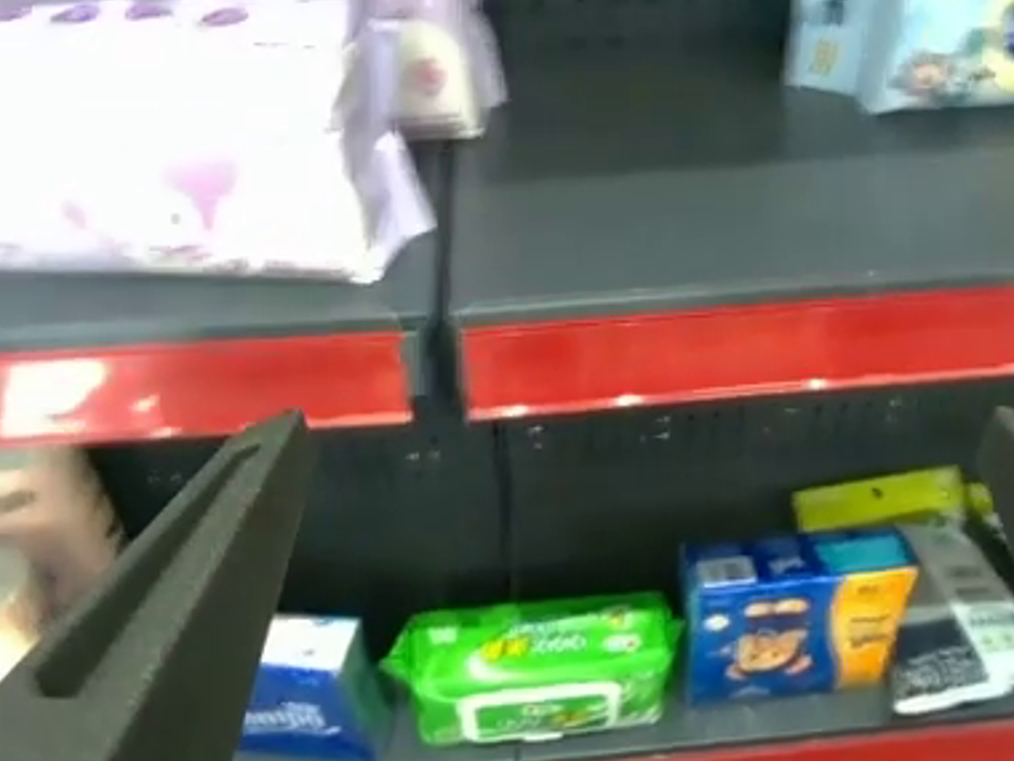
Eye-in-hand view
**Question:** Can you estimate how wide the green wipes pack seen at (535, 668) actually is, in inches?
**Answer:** About 4.3 inches across.

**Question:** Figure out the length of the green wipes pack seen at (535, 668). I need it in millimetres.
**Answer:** That's around 199 millimetres.

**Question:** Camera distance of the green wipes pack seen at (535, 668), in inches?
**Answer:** Maybe 24.5 inches.

